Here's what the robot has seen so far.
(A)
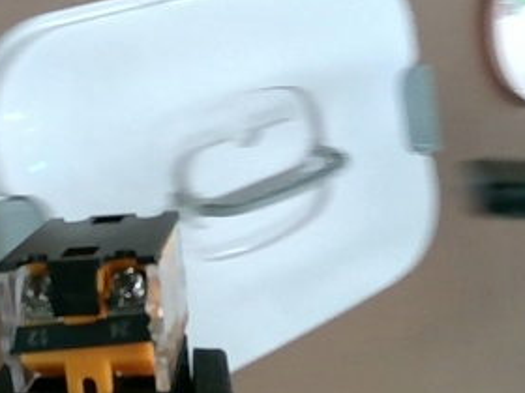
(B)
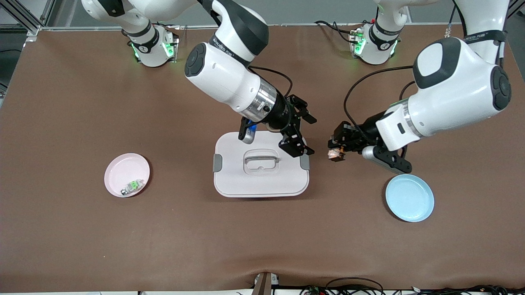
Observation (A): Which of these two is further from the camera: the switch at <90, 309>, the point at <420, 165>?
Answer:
point at <420, 165>
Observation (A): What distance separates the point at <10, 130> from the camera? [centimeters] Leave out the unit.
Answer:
35.2
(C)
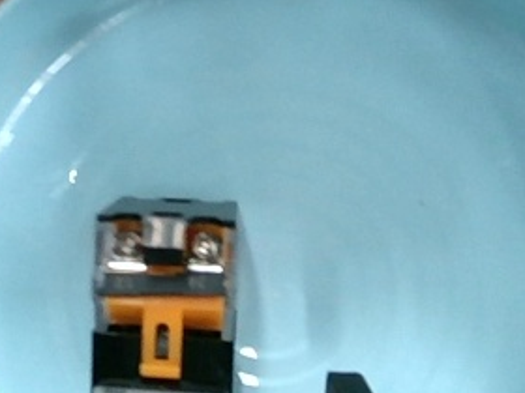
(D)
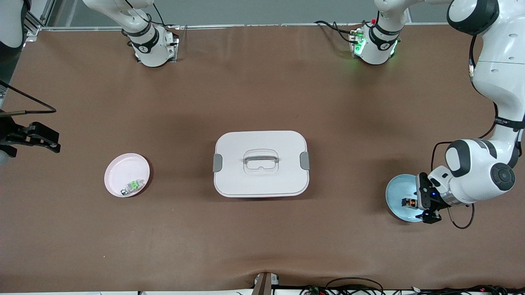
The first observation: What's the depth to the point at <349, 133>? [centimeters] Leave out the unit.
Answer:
50.2
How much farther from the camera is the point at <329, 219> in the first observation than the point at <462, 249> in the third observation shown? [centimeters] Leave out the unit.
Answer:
31.5
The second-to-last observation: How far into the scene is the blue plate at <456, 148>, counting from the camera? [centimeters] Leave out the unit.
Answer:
18.0
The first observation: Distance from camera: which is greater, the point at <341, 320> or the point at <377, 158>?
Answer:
point at <341, 320>
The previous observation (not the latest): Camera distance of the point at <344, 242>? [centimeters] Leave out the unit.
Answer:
18.3
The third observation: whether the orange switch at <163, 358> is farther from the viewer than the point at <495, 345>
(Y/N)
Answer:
N
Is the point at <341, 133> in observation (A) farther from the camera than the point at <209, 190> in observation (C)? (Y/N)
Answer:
Y
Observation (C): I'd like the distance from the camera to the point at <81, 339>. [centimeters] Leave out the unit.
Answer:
18.4
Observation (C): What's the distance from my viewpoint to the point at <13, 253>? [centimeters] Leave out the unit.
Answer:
18.0
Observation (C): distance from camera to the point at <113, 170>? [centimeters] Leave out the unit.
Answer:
17.9
